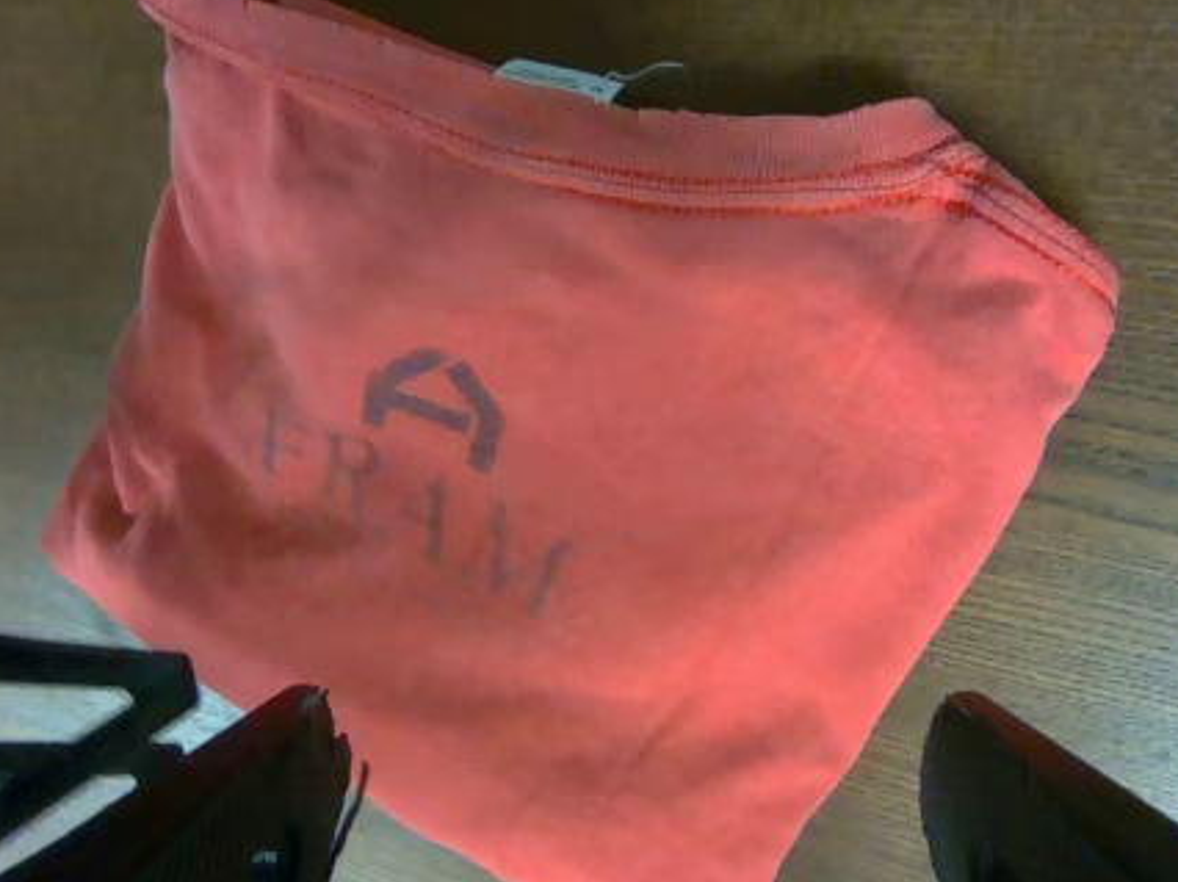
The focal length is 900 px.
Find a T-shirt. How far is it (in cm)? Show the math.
Position in the image: (598, 377)
Opposite edges: (466, 853), (628, 107)
Apparent size = sqrt((628 - 466)^2 + (853 - 107)^2) = 763 px
Physical size: about 19.9 cm
Distance from the camera = focal length * physical size / apparent size = 900 * 19.9 / 763 = 23.5 cm
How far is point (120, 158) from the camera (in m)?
0.305
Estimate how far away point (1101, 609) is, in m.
0.205
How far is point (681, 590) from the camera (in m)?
0.220
